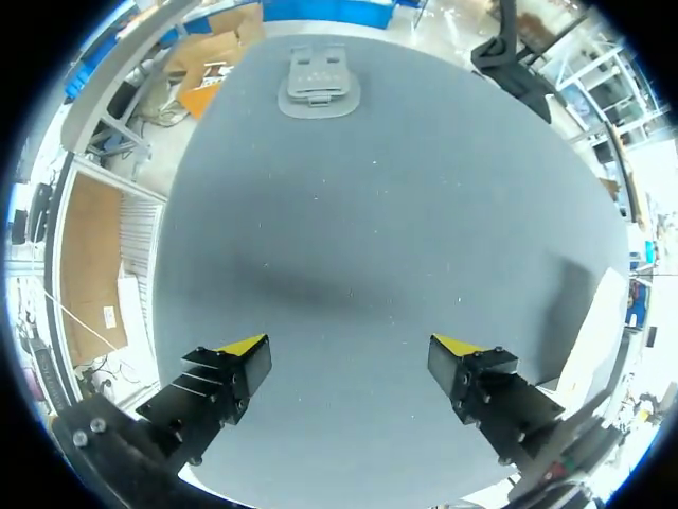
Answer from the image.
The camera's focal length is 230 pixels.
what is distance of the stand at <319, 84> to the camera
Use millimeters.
161 millimeters
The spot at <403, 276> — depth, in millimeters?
183 millimeters
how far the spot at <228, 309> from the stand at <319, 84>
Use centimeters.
22.2 centimeters
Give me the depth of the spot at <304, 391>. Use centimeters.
17.1 centimeters
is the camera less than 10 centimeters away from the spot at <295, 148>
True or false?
false
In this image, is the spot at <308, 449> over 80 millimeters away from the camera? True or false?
true
